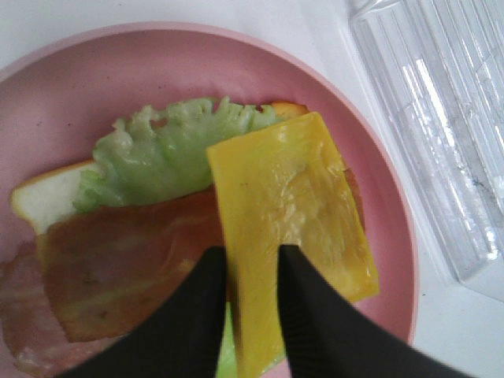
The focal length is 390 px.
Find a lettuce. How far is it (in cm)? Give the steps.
Pixel: (151, 161)
Edges: (169, 105), (182, 194)
Size in the image = sqrt((182 - 169)**2 + (194 - 105)**2) = 90 px
True size ~ 3.6 cm
Distance from the camera = focal length * true size / size in the image = 390 * 3.6 / 90 = 15.6 cm
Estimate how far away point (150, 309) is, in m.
0.142
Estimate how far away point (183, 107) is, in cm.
15.6
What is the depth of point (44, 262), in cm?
13.4
